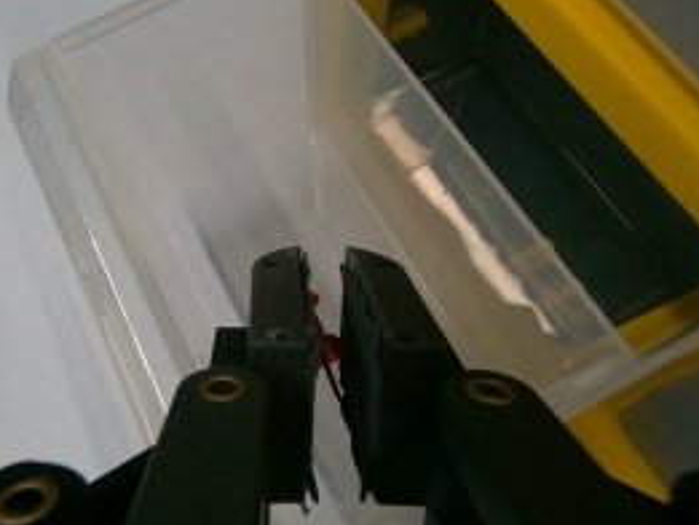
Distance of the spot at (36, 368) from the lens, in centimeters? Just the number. 19.5
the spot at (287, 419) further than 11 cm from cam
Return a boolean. False
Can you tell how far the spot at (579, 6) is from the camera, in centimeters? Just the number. 11.0
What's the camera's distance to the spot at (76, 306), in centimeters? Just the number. 20.4
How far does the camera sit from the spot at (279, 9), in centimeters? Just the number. 15.0
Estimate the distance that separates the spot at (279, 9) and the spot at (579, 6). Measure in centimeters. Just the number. 7.4
